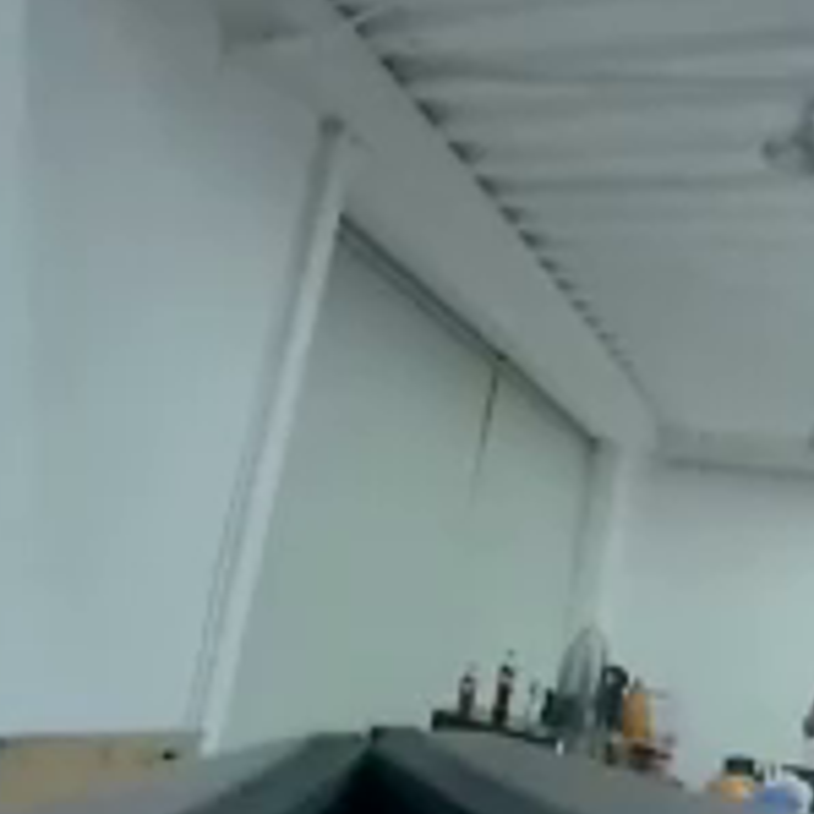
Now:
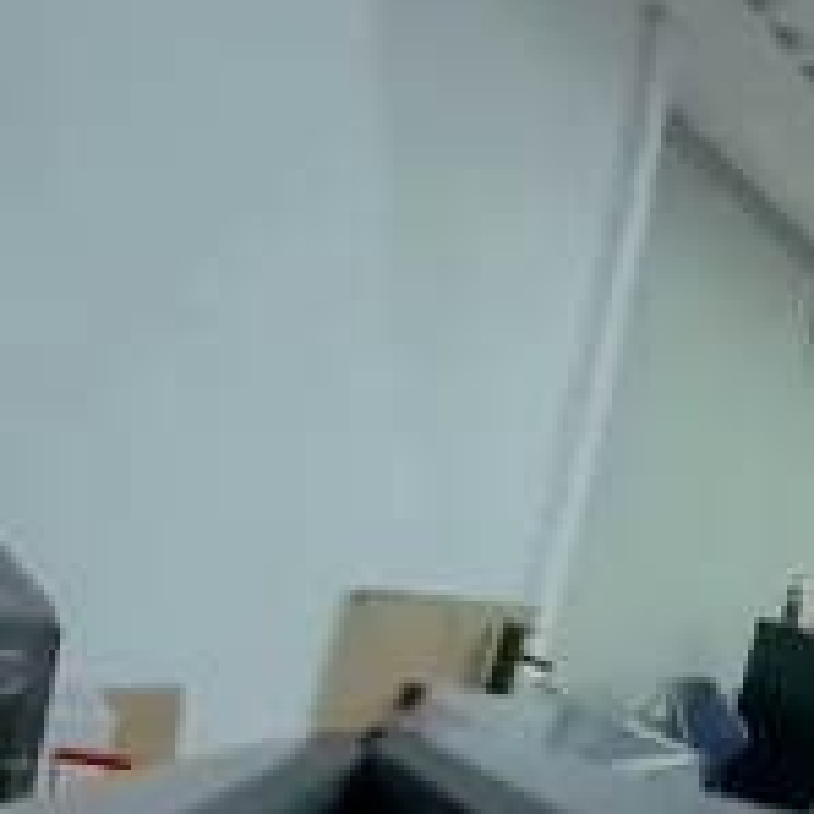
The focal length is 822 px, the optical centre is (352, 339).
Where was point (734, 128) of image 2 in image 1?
[408, 234]
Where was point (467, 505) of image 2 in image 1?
[121, 632]
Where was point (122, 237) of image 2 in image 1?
out of view
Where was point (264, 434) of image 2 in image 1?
out of view
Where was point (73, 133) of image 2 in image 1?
out of view
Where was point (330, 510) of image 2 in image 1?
out of view
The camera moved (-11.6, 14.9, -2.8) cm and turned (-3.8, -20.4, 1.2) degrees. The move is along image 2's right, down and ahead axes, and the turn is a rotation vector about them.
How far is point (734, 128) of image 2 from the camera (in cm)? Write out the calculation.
Match in image 1: (408, 234)
Lens distortion: too large to triangulate
Depth ~ 249.2 cm
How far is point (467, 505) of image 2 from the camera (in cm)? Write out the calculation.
Match in image 1: (121, 632)
Lens distortion: too large to triangulate
Depth ~ 182.1 cm
